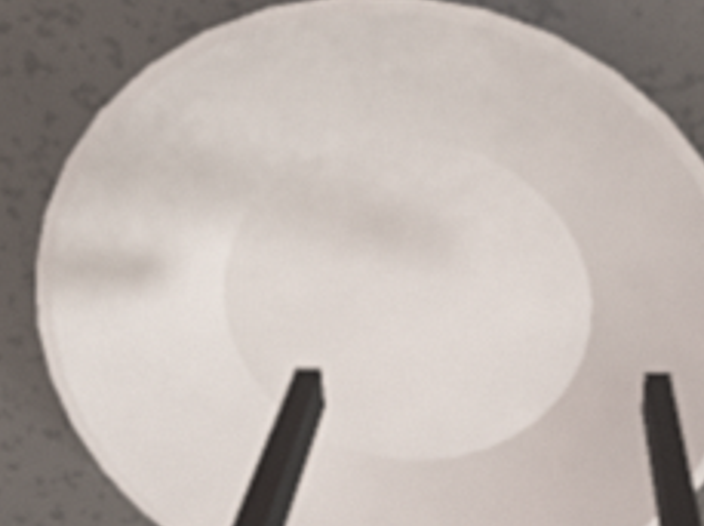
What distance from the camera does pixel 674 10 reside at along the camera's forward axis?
0.17 metres

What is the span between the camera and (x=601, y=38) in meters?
0.18

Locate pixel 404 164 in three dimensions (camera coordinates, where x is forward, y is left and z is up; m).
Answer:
(0.194, -0.011, 0.021)

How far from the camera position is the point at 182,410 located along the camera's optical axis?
0.22 meters

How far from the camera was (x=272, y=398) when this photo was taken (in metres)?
0.23

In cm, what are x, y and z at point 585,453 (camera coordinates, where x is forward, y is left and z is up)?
(21.2, -5.4, -4.5)

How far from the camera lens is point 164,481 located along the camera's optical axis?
22.4 centimetres

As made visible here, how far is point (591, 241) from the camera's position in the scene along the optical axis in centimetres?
19.2

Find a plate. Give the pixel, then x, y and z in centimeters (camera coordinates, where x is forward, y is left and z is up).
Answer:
[416, 284], at (20.7, -1.4, -0.5)

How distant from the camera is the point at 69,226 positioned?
0.20m

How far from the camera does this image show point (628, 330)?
19.8 cm
